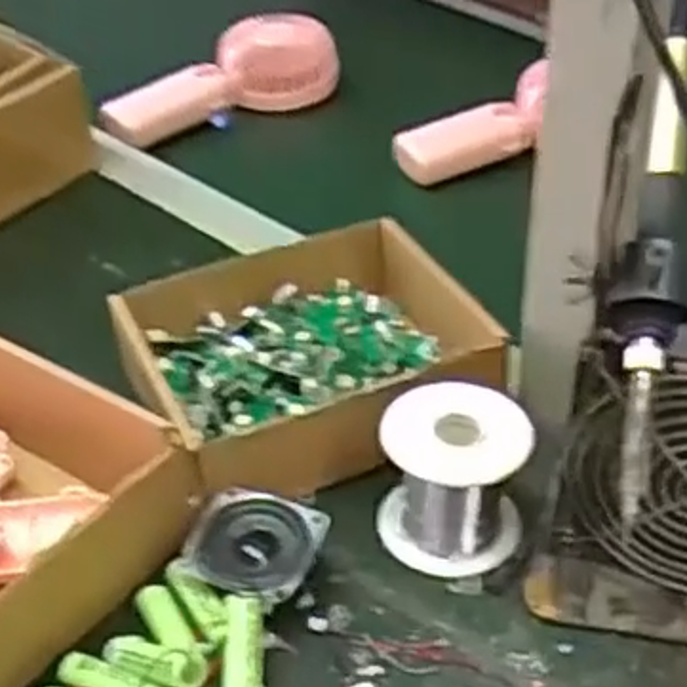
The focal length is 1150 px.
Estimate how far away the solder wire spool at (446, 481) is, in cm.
52.9
